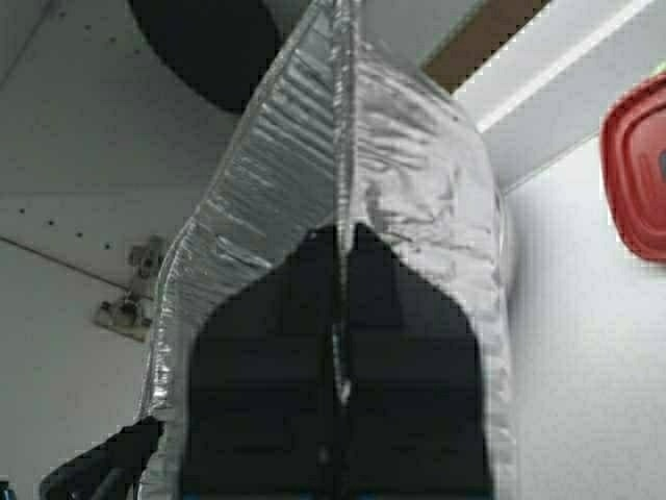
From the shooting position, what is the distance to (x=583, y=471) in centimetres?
46.2

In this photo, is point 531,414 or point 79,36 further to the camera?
point 79,36

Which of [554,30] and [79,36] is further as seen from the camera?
[79,36]

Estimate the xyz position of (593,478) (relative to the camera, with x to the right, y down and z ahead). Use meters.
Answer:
(0.156, 0.165, 0.451)

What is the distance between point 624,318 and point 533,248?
157 millimetres

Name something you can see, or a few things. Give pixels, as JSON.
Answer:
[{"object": "hinge", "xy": [126, 302]}]

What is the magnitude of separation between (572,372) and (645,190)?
0.148 metres

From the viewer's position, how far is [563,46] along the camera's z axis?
1.966 ft

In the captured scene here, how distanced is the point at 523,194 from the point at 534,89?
0.349ft

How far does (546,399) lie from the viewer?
52.7 centimetres

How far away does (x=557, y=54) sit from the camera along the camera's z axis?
61.2cm

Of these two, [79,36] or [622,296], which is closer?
[622,296]

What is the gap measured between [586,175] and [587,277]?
108 mm

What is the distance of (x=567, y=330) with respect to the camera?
53.8cm

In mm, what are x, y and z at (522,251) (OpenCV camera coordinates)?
(155, 17, 647)

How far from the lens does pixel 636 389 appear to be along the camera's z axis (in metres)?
0.450

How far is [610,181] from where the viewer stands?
0.521 m

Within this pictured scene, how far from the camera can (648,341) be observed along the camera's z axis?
0.457 meters
